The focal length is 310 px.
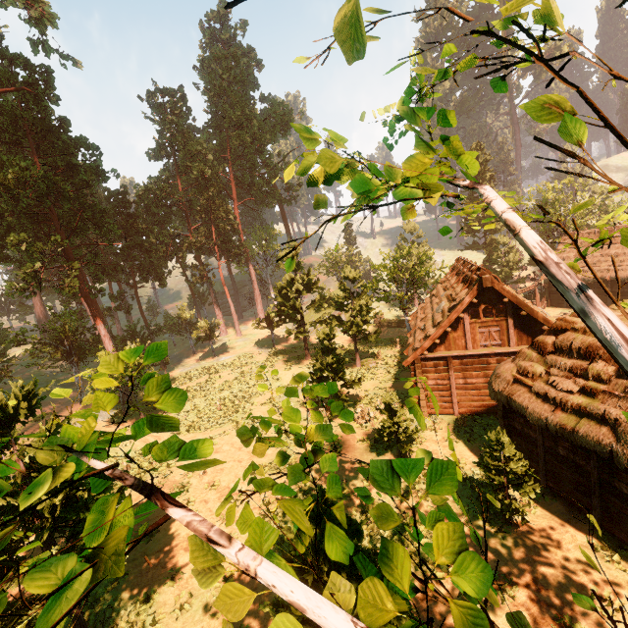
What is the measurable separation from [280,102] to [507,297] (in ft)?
178

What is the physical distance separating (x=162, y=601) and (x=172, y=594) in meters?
0.32

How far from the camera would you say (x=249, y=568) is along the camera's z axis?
5.43 feet

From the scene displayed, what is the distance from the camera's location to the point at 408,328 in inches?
1242

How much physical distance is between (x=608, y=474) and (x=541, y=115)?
42.8ft

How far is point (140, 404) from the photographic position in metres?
26.9

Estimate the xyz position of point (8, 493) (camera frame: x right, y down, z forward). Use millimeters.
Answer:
(-7548, 4422, 7754)

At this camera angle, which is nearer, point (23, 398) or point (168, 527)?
point (23, 398)

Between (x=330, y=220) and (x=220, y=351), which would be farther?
(x=220, y=351)

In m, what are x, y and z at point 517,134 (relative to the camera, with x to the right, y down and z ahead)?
(48.55, -42.70, 74.88)

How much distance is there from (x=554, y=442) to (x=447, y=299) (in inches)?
405

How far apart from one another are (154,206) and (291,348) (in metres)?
27.9

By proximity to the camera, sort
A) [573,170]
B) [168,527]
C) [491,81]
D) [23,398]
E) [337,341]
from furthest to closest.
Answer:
1. [573,170]
2. [337,341]
3. [168,527]
4. [23,398]
5. [491,81]

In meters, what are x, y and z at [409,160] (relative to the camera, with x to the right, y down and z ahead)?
(1.09, -1.75, 3.58)

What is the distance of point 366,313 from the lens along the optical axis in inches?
1061

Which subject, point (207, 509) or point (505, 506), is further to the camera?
point (207, 509)

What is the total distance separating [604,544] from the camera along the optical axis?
9.92m

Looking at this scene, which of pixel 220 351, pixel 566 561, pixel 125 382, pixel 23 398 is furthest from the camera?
pixel 220 351

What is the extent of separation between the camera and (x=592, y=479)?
1030 centimetres

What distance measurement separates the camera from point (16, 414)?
26.5 ft

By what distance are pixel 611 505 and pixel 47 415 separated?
38.7 meters

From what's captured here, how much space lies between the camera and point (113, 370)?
8.68 feet

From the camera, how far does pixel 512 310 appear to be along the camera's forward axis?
16406 millimetres
